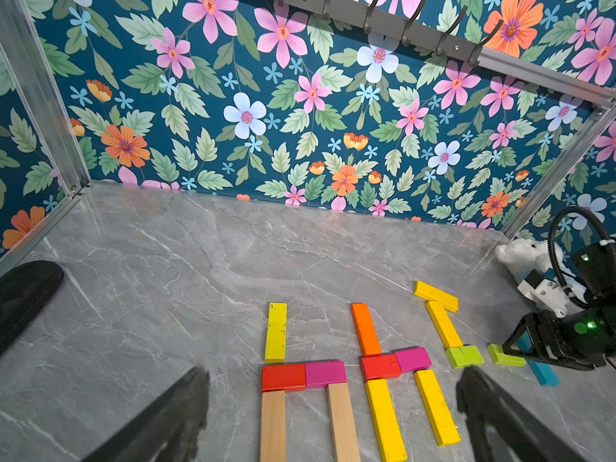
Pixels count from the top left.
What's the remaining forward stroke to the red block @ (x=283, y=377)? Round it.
about 17 centimetres
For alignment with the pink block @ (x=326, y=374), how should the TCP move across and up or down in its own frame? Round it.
left by 2 centimetres and down by 26 centimetres
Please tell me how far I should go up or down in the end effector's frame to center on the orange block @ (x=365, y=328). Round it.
down by 25 centimetres
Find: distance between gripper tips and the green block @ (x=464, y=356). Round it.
about 45 centimetres
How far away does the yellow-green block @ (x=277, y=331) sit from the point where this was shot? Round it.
about 40 centimetres
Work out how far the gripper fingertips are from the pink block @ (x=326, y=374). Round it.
about 32 centimetres
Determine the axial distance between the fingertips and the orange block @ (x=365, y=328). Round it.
about 27 centimetres
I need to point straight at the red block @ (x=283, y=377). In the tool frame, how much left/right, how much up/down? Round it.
left by 8 centimetres and down by 24 centimetres
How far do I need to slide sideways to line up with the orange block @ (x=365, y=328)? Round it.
right by 4 centimetres
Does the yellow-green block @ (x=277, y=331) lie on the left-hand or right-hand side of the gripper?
left
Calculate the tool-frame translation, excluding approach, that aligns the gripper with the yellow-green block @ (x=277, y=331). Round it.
left by 10 centimetres and down by 22 centimetres
